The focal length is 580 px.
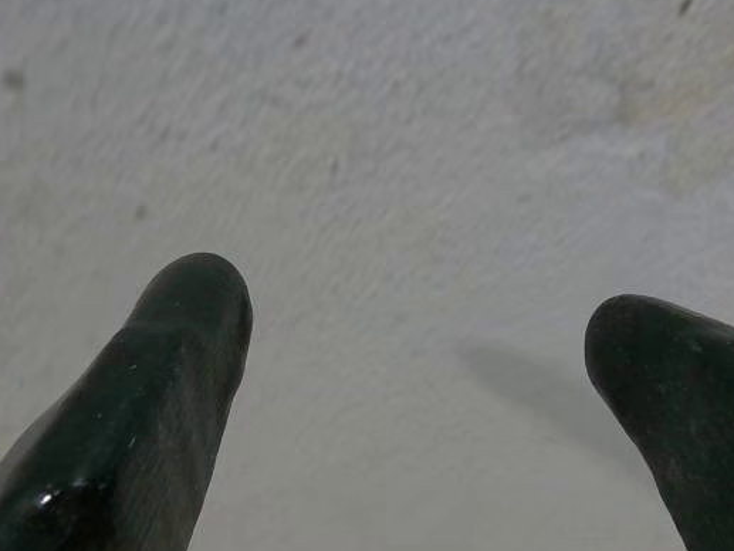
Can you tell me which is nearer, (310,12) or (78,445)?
(78,445)

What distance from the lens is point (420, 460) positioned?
0.203m

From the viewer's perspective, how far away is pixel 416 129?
13.2 centimetres

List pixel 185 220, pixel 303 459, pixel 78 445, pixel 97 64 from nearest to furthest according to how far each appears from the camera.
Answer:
1. pixel 78 445
2. pixel 97 64
3. pixel 185 220
4. pixel 303 459

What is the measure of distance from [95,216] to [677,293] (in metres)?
0.173

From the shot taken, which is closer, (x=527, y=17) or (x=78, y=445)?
(x=78, y=445)

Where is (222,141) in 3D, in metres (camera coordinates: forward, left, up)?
(0.122, 0.030, 0.028)

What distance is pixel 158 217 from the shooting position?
0.127m

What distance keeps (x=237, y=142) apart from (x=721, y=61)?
0.122 m

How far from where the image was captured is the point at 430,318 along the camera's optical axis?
6.53 inches

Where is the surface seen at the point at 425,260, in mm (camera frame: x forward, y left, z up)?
(154, -16, 4)

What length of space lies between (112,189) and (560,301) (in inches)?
5.01

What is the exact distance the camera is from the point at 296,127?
124 mm

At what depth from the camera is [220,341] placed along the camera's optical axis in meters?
0.086

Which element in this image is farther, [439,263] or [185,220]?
[439,263]

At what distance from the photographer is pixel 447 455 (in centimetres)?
20.5

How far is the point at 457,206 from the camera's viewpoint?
0.480ft

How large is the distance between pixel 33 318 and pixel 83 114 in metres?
0.050

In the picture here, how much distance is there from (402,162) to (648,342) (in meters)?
0.070

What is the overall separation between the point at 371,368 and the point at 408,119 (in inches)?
2.96

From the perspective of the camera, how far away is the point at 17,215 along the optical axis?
0.119m

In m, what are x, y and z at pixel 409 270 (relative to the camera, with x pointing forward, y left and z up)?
(0.154, -0.011, 0.001)

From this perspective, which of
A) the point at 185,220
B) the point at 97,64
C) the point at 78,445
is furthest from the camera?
the point at 185,220
